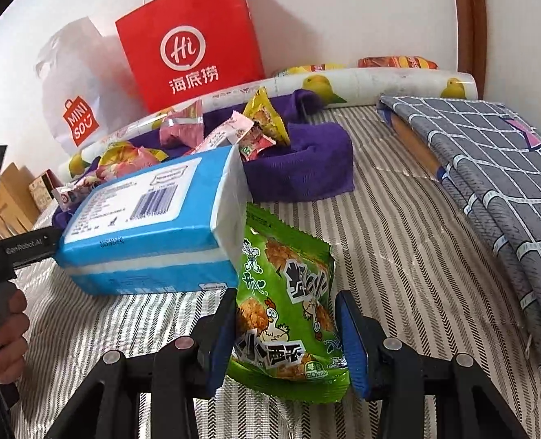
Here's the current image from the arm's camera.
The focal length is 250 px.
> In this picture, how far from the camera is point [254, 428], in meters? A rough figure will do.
0.09 meters
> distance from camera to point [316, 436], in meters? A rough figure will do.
0.08 meters
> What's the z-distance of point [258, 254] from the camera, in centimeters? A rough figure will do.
10 centimeters
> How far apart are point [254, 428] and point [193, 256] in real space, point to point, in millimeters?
96 millimeters
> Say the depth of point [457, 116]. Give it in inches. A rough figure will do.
9 inches
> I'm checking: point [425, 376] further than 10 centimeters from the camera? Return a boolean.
False
